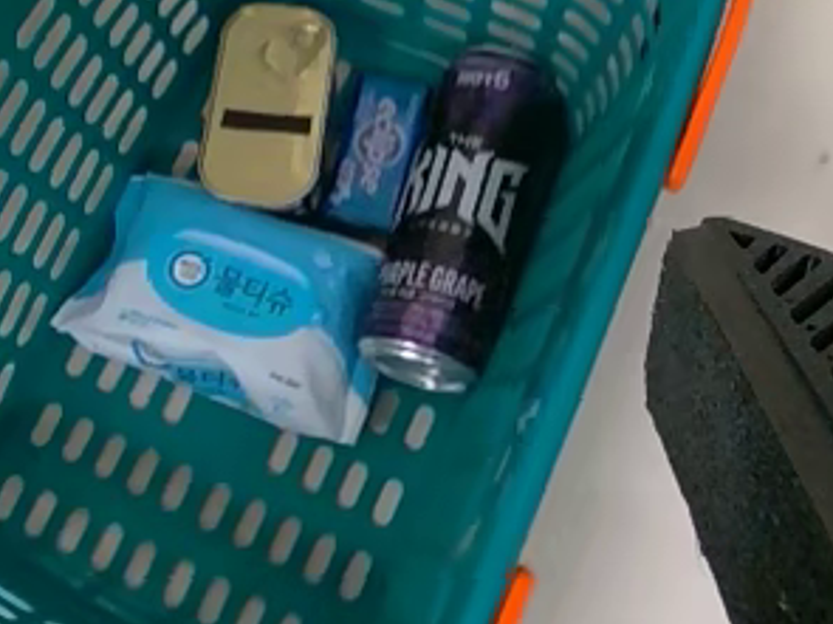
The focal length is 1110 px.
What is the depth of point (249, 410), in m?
0.508
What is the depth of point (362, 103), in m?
0.551
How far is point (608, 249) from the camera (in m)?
0.335
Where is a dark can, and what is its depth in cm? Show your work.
Pixel: (489, 156)
Edge pixels: (412, 385), (522, 56)
Size in the image = √((522 - 412)² + (385 - 56)²) = 347 px
Physical size ≈ 16.0 cm
Depth = focal length · physical size / size in the image = 1110 · 16.0 / 347 = 51.2 cm
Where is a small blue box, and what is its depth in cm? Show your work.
Pixel: (382, 131)
Edge pixels: (356, 226), (398, 80)
Size in the image = √((398 - 356)² + (226 - 80)²) = 152 px
Physical size ≈ 7.9 cm
Depth = focal length · physical size / size in the image = 1110 · 7.9 / 152 = 57.7 cm
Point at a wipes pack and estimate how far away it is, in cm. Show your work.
Pixel: (232, 300)
Edge pixels: (111, 256), (354, 348)
Size in the image = √((354 - 111)² + (348 - 256)²) = 260 px
Physical size ≈ 12.0 cm
Depth = focal length · physical size / size in the image = 1110 · 12.0 / 260 = 51.2 cm
